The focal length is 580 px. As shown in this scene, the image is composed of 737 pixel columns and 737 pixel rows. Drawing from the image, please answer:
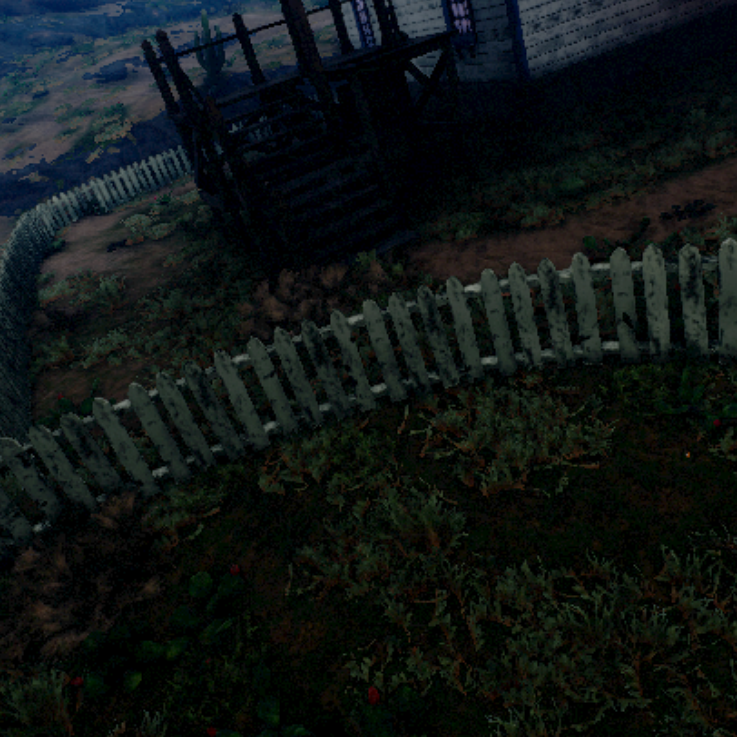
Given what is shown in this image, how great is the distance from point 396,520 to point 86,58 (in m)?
34.8

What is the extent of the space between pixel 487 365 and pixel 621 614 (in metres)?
2.38

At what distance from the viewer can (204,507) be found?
4914mm

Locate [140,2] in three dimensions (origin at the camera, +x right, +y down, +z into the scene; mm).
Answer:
(-15997, -25635, 37588)

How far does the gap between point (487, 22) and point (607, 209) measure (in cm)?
607

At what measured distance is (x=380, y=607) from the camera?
369 centimetres

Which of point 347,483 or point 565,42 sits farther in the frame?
point 565,42

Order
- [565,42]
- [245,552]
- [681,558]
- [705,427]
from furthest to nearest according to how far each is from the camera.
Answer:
[565,42] > [245,552] > [705,427] > [681,558]

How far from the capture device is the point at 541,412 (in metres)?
4.43

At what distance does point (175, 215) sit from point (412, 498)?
39.2 ft

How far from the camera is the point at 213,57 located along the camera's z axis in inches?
790

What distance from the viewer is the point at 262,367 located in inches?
191

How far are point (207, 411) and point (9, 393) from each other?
3090mm

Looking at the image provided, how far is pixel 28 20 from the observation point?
34057 millimetres

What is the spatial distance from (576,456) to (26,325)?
8.79 metres

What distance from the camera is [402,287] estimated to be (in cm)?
660

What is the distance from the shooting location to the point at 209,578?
4.03m

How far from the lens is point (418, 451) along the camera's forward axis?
477 cm

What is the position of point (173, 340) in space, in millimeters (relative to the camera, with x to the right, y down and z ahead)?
(-2553, -404, 7629)

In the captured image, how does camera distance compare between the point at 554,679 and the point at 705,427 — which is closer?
the point at 554,679

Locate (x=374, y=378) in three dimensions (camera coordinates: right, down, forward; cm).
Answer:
(6, 7, 560)

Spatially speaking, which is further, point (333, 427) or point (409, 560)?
point (333, 427)

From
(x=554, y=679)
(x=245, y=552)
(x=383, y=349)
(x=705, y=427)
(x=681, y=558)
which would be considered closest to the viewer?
(x=554, y=679)
